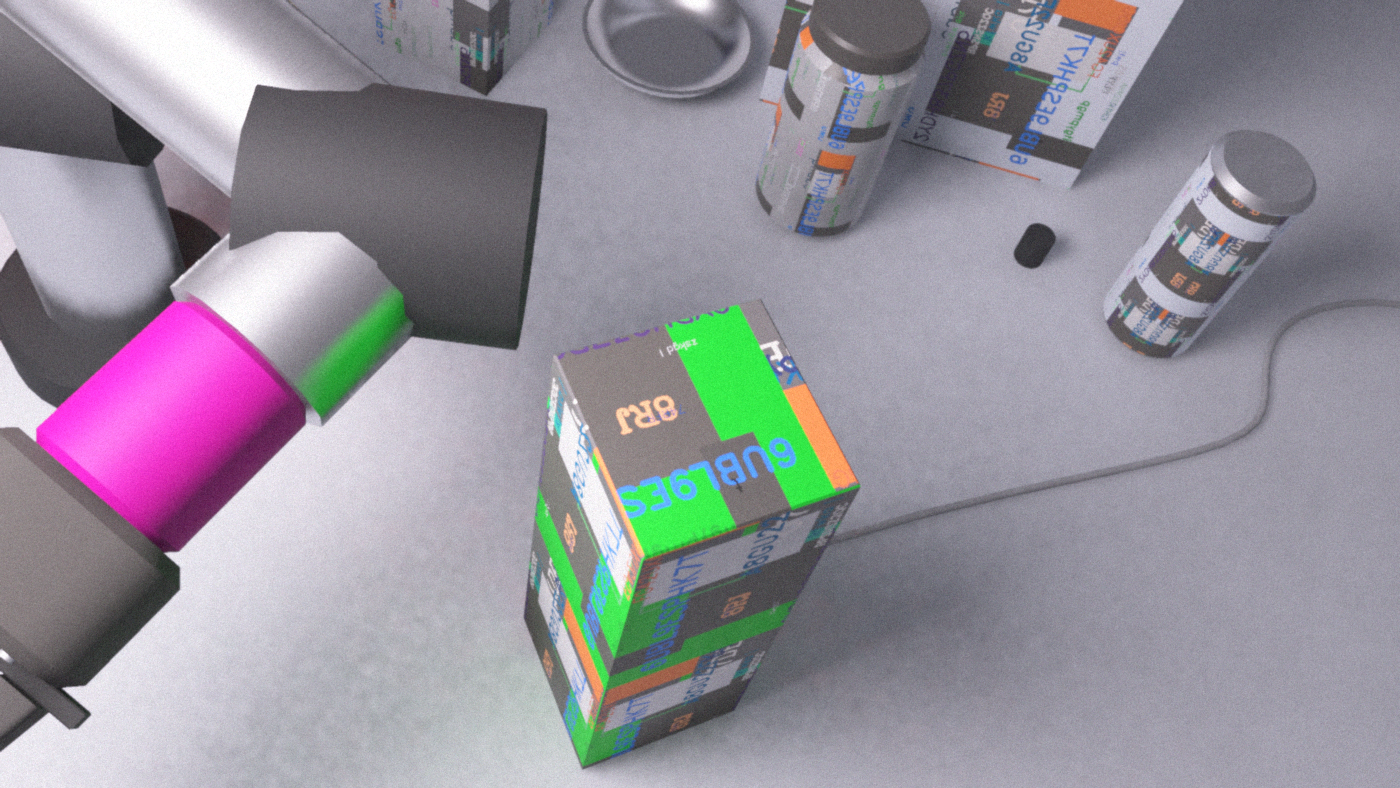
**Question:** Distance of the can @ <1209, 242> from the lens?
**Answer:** I'd say 25.4 in.

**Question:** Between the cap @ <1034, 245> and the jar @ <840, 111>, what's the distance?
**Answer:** My estimate is 6.1 in.

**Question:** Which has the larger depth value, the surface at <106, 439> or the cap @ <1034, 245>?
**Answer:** The cap @ <1034, 245>, it's more distant.

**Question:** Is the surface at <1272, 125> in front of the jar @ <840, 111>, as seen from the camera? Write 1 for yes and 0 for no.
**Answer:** 0

